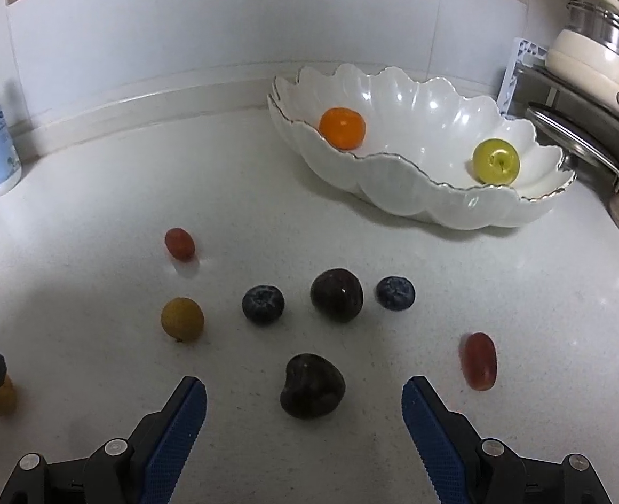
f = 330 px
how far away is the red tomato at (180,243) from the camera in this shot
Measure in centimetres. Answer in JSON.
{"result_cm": 19.7}

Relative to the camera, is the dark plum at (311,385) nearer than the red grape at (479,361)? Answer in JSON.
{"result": true}

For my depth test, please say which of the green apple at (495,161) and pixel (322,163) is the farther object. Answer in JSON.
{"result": "green apple at (495,161)"}

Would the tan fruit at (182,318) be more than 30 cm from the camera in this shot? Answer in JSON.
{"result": false}

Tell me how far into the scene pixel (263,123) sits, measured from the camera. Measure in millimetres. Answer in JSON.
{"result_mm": 370}

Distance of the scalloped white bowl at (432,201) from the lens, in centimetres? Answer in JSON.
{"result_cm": 18.6}

